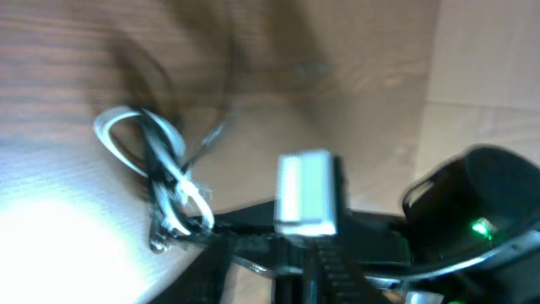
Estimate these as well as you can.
At what distance from the camera does point column 4, row 101 appear?
Answer: Approximately 18.5 cm
Which is further into the scene, point column 148, row 287 or point column 56, row 133?
Answer: Point column 148, row 287
Is point column 462, row 121 set back farther from the camera than point column 242, row 40?
Answer: Yes
